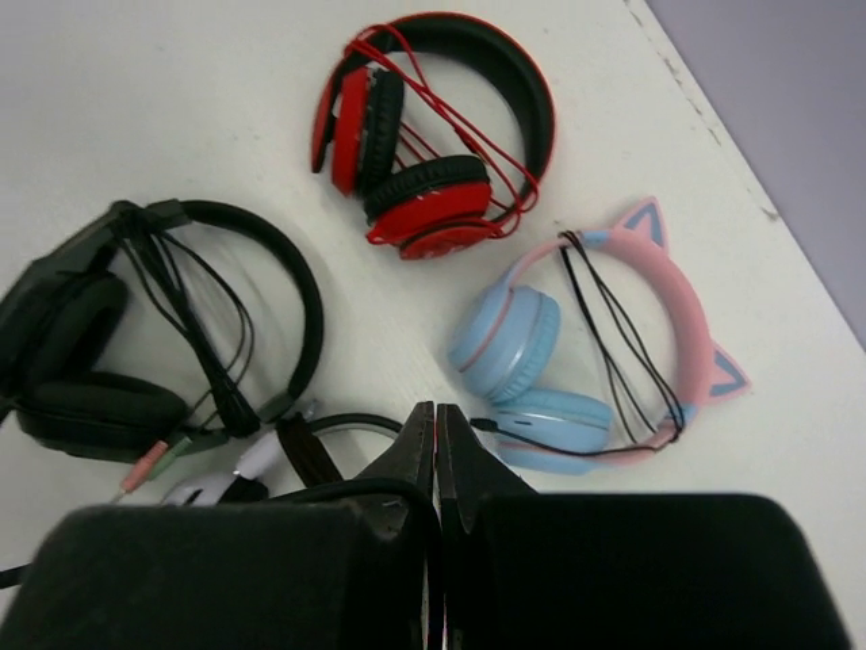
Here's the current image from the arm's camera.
Which thirds line could the black headset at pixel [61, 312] reach without crossing the centre of the frame: left or right?
Left
Using clock directions with 12 straight ahead, is the black headset nearer 9 o'clock or 3 o'clock for someone behind the camera facing the same way?
9 o'clock
